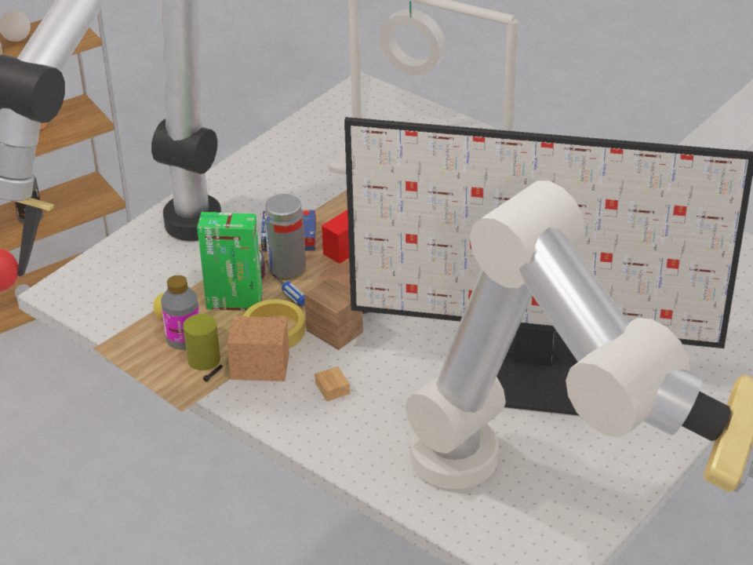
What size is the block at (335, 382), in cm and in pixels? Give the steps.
True size ~ 4.3 cm
Edges: (318, 388), (346, 379)
Size in pixels = sqrt((346 - 318)**2 + (388 - 379)**2) = 29 px
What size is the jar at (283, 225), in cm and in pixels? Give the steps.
True size ~ 13.7 cm
Edges: (282, 194), (287, 277)
Size in pixels = sqrt((287 - 282)**2 + (277 - 194)**2) = 83 px
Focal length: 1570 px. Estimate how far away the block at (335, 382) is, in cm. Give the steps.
Depth = focal length * true size / size in pixels = 1570 * 4.3 / 29 = 232.8 cm
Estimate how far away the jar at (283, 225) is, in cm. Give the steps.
Depth = focal length * true size / size in pixels = 1570 * 13.7 / 83 = 259.1 cm
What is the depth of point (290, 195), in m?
2.458
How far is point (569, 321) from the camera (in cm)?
173.3
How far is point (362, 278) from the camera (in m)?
2.268
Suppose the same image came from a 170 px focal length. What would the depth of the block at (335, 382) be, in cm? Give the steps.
Depth = focal length * true size / size in pixels = 170 * 4.3 / 29 = 25.2 cm
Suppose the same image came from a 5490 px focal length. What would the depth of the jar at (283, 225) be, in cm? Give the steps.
Depth = focal length * true size / size in pixels = 5490 * 13.7 / 83 = 906.2 cm
